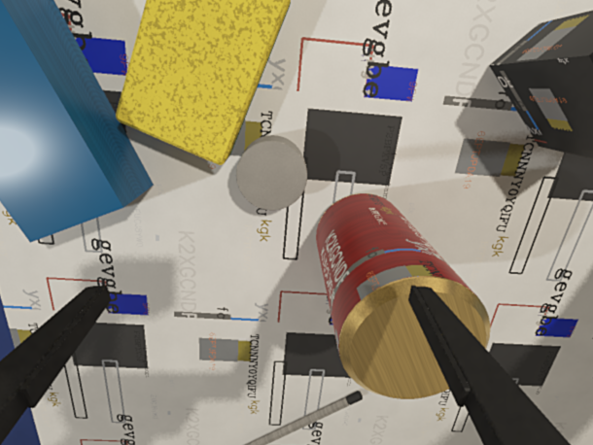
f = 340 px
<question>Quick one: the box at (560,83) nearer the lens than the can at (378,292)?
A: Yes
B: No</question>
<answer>B</answer>
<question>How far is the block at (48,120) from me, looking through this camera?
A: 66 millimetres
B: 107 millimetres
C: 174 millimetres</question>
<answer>C</answer>
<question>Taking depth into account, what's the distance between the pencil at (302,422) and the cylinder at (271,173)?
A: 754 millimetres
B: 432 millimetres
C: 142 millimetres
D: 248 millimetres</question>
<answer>D</answer>
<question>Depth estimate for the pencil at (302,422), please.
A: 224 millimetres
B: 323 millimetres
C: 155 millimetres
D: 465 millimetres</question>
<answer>B</answer>
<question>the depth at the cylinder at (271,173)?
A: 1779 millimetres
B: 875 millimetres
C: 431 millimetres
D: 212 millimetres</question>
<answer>D</answer>
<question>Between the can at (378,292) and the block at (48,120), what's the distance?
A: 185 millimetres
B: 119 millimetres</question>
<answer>A</answer>
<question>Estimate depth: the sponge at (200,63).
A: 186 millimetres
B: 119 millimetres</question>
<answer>A</answer>
